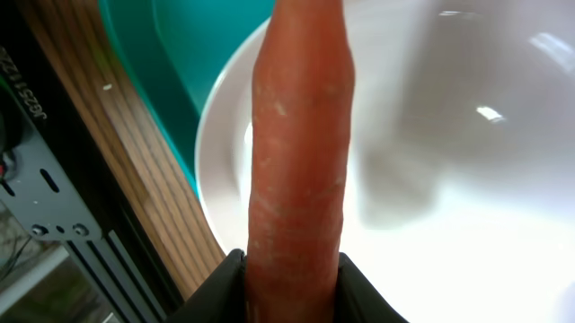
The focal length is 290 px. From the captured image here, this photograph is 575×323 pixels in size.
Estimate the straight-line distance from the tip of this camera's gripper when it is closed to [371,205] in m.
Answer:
0.065

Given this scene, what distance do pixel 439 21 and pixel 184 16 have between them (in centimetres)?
10.1

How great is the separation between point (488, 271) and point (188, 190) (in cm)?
16.8

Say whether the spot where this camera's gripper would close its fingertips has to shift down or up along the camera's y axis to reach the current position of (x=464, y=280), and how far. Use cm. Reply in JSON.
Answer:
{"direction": "down", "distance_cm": 2.7}

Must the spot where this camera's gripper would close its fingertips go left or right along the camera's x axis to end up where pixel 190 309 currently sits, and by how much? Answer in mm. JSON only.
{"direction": "left", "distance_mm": 19}

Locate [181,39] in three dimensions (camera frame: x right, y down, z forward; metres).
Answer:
(-0.048, -0.055, 0.130)

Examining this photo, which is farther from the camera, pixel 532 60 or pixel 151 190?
pixel 151 190

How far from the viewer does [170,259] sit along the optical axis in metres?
0.218

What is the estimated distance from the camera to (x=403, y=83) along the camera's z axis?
0.112 metres

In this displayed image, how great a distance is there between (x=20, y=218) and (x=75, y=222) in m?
0.048

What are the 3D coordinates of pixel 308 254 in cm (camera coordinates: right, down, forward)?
(0.5, 2.2, 6.9)

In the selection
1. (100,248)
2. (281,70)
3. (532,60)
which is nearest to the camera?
(281,70)

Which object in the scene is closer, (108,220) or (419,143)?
(419,143)

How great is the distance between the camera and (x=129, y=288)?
218 mm

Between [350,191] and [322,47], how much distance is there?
0.094 metres

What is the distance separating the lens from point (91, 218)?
170 millimetres

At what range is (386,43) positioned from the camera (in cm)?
10.6

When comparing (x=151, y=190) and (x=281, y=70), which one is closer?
(x=281, y=70)

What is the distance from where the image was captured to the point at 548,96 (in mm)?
101

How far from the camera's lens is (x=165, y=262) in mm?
221

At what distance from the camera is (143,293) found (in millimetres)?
217

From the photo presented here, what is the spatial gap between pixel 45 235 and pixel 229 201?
0.138 m

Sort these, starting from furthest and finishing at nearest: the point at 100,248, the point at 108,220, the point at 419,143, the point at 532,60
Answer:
the point at 100,248, the point at 108,220, the point at 419,143, the point at 532,60

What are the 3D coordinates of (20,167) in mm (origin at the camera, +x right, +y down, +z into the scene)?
(-153, 3, 165)

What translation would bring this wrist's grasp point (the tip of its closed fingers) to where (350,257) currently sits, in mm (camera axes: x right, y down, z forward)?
(36, 19, 66)

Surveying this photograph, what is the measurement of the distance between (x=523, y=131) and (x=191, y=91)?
0.463 feet

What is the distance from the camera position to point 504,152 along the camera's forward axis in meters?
0.115
